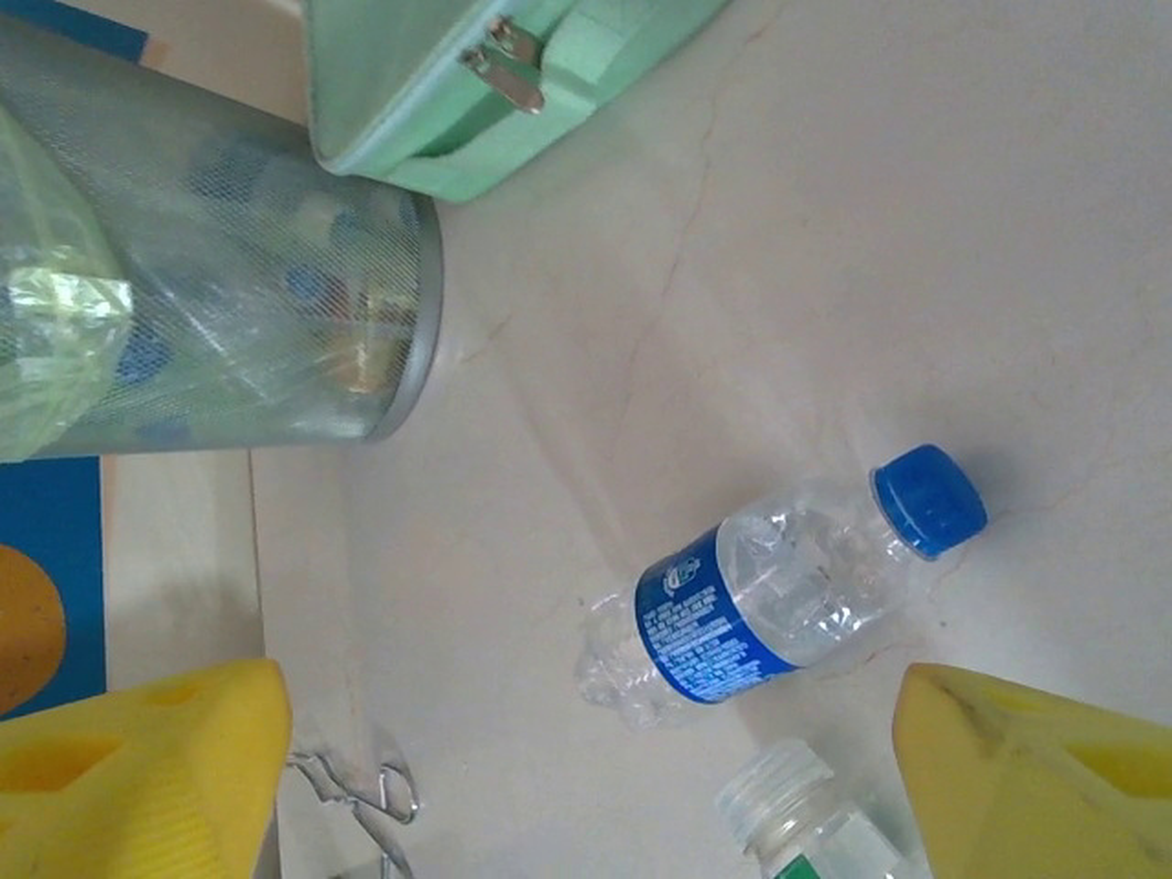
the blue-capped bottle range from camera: 8.6 in
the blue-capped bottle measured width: 2.0 in
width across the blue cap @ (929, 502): 1.0 in
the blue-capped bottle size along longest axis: 5.9 in
